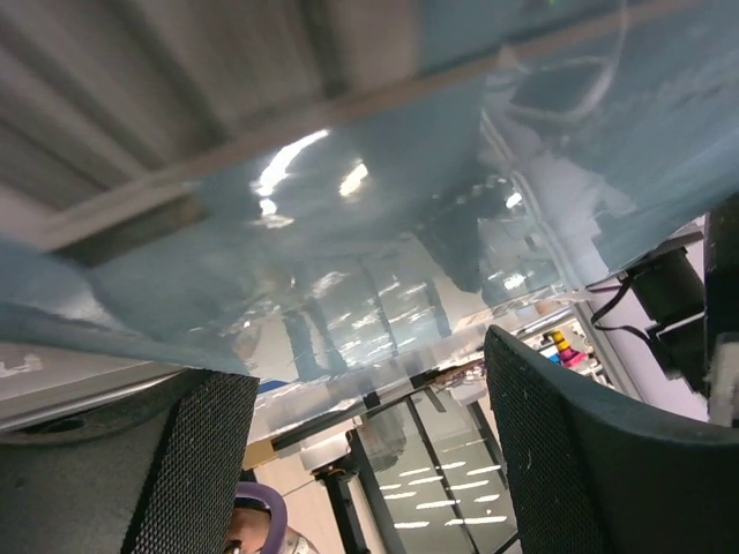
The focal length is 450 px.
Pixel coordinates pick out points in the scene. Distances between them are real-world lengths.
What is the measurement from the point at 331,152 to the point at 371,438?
412.8 cm

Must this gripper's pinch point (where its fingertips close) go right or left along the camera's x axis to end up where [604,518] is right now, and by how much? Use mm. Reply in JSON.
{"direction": "right", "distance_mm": 38}

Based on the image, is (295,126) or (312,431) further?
(312,431)

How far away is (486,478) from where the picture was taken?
3603 mm

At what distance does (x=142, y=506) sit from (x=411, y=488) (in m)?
4.04

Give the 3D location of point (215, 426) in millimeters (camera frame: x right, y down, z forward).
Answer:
(-38, 34, 105)

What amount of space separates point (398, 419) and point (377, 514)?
773 mm

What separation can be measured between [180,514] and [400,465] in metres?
4.03

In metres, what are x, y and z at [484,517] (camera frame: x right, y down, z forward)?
(0.849, 1.878, 3.531)

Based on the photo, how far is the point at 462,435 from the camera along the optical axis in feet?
12.33

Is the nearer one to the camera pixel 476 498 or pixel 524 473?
pixel 524 473

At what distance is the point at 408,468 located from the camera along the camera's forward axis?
3.79m

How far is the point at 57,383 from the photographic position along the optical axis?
0.313 ft

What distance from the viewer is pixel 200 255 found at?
6.3 centimetres

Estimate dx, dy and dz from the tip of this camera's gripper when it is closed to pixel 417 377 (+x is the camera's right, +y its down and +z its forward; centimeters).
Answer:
(8.0, 17.2, 72.0)

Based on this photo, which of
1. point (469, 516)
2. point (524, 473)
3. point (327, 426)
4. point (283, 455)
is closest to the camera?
point (524, 473)

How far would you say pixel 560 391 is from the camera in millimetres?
91

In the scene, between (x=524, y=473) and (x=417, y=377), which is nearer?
(x=524, y=473)

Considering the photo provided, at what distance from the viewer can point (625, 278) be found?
1.640ft

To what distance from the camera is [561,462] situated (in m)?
0.09

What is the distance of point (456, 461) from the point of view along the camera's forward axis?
145.81 inches

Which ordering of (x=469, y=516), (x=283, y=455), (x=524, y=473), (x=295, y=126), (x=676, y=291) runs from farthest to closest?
1. (x=469, y=516)
2. (x=283, y=455)
3. (x=676, y=291)
4. (x=524, y=473)
5. (x=295, y=126)

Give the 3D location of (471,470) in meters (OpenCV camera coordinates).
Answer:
(0.772, 1.552, 3.651)

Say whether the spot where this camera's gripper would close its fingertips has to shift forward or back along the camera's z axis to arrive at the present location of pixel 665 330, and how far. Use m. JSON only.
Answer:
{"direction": "forward", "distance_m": 0.326}

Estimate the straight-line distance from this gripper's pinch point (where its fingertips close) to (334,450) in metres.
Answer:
0.89

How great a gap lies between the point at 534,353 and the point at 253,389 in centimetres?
8.2
